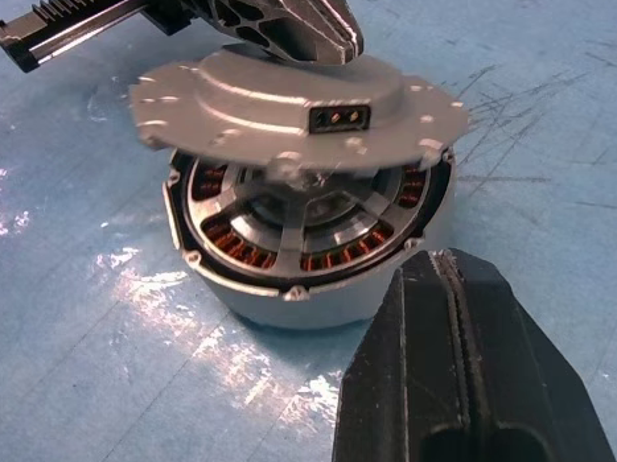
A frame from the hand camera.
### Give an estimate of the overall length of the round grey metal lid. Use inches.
approx. 3.2 inches

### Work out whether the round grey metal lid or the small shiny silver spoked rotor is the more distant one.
the small shiny silver spoked rotor

